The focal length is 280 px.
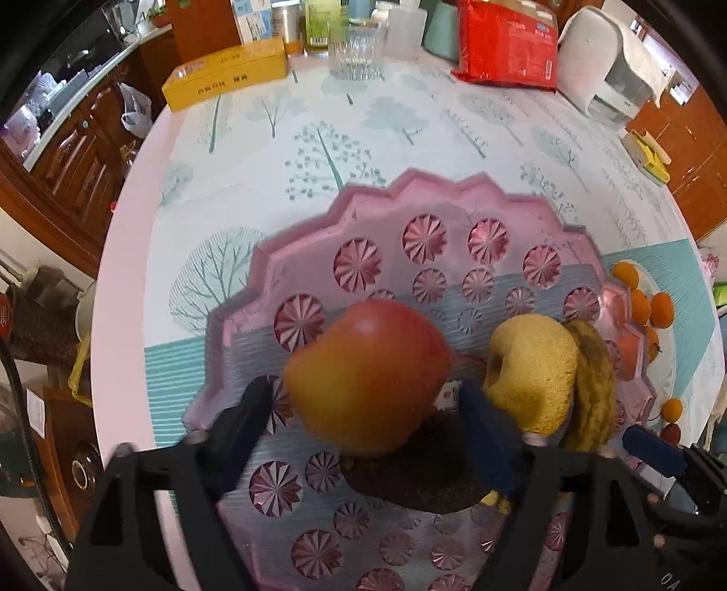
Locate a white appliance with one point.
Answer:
[609, 77]

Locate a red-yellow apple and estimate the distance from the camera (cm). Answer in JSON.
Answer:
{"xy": [368, 377], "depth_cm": 8.1}

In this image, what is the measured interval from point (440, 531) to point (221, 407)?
5.83 inches

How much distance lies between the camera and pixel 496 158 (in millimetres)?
248

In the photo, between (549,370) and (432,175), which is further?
(432,175)

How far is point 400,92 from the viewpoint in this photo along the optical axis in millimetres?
279

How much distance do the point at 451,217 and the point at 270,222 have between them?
13.5 centimetres

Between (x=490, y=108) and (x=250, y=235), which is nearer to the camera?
(x=250, y=235)

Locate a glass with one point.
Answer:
[357, 52]

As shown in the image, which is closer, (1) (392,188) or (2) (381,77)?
(1) (392,188)

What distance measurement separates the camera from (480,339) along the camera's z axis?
174 millimetres

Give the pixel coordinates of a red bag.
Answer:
[508, 41]

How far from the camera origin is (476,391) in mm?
97

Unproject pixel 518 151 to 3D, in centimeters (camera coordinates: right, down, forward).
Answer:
(18.8, -18.8, 25.9)

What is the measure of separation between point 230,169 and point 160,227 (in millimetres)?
85

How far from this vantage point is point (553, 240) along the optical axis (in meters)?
0.147

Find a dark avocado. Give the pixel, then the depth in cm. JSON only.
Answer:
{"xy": [409, 482], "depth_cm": 10.6}

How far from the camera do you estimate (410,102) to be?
0.272 metres

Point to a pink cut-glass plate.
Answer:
[317,254]

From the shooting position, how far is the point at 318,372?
8.4 centimetres

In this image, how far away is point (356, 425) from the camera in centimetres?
8.3

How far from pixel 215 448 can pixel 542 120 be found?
1.751 ft

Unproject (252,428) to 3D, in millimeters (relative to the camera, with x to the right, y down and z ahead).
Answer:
(-37, 41, 84)
